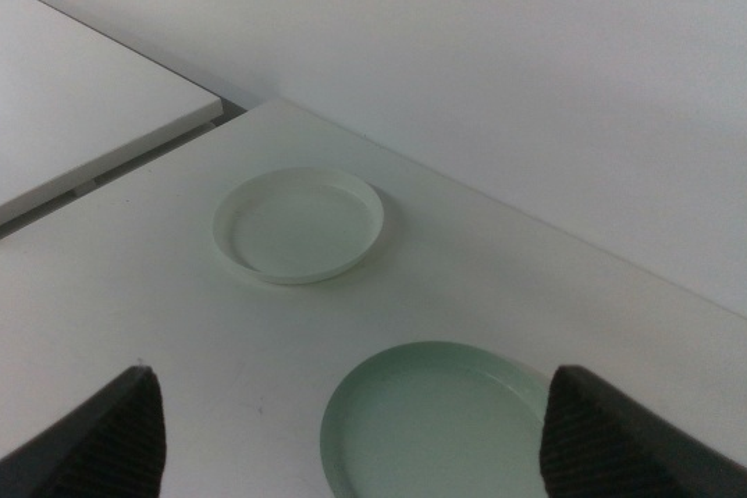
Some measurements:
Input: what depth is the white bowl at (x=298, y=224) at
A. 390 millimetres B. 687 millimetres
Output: B. 687 millimetres
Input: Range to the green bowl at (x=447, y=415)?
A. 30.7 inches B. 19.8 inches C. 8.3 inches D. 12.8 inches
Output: B. 19.8 inches
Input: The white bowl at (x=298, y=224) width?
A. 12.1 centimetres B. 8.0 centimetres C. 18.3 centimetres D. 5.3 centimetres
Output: C. 18.3 centimetres
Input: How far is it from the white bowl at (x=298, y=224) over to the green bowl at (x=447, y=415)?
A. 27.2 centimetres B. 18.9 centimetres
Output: A. 27.2 centimetres
